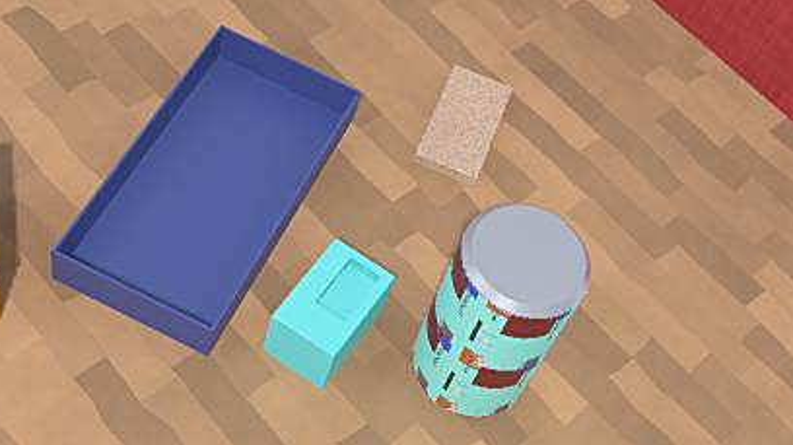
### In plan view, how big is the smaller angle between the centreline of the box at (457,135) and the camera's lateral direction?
71 degrees

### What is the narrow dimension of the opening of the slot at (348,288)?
0.8 inches

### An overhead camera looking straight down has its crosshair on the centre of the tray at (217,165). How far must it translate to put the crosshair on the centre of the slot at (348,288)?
4.3 inches

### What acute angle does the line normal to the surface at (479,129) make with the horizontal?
90 degrees

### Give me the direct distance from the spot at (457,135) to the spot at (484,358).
7.8 inches

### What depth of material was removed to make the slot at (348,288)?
0.3 inches

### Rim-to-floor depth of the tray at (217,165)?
1.0 inches

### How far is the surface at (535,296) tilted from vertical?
89 degrees

